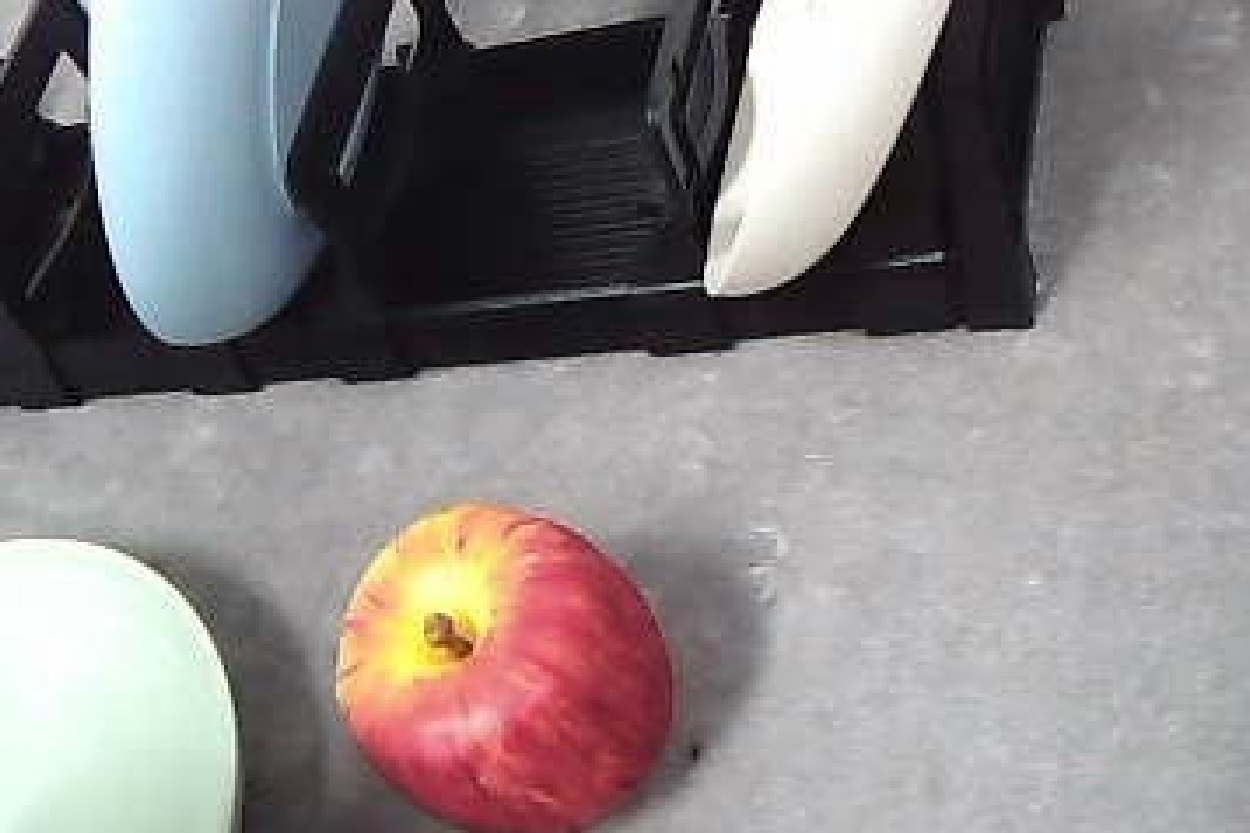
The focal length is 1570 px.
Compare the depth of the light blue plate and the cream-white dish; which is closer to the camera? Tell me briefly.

It's the cream-white dish.

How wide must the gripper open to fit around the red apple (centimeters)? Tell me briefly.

My estimate is 7.6 centimetres.

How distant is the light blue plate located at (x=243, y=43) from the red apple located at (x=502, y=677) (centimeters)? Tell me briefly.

I'd say 15.7 centimetres.

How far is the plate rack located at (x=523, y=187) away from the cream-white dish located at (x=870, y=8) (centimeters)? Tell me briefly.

Roughly 20.1 centimetres.

